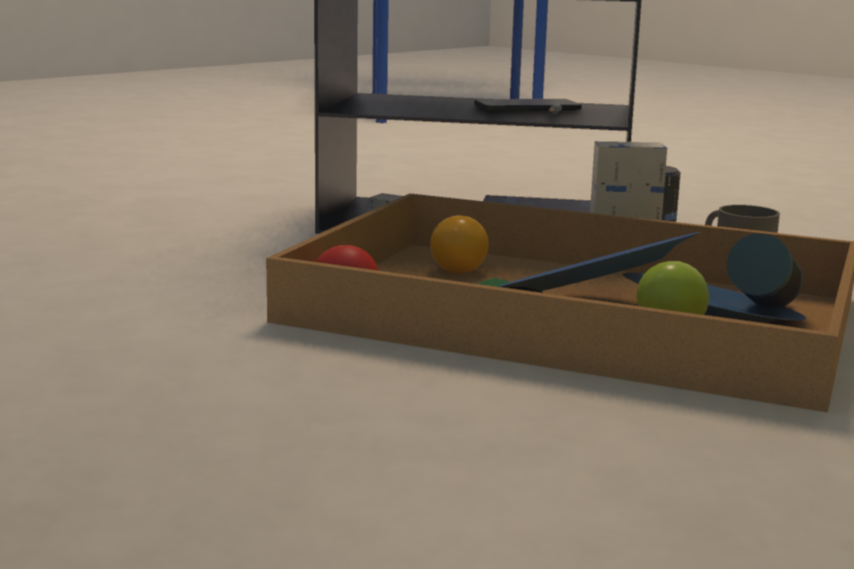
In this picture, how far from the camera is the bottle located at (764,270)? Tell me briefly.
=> The estimated depth of the bottle located at (764,270) from the camera is 1.25 m.
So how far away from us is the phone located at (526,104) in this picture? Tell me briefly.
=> The distance between the lens and the phone located at (526,104) is 1.72 m.
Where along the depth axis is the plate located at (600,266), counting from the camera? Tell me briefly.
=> The plate located at (600,266) is at a depth of 1.21 m.
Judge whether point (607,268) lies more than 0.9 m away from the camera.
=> yes
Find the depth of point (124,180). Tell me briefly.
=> Point (124,180) appears at a camera distance of 2.04 m.
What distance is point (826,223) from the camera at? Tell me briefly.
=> The distance from the camera to point (826,223) is 1.84 m.
